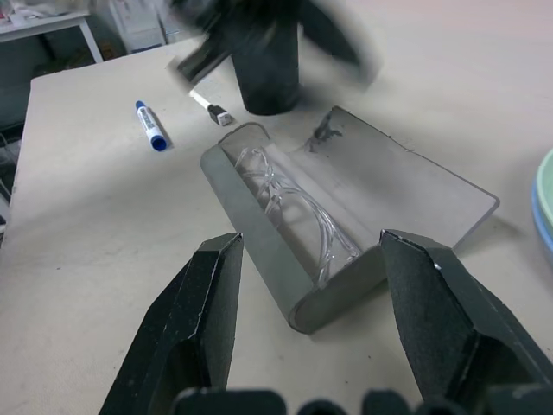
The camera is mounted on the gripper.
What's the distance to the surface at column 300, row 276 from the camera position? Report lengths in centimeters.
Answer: 15.8
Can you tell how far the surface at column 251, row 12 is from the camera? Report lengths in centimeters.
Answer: 17.0
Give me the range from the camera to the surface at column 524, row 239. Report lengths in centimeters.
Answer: 17.4
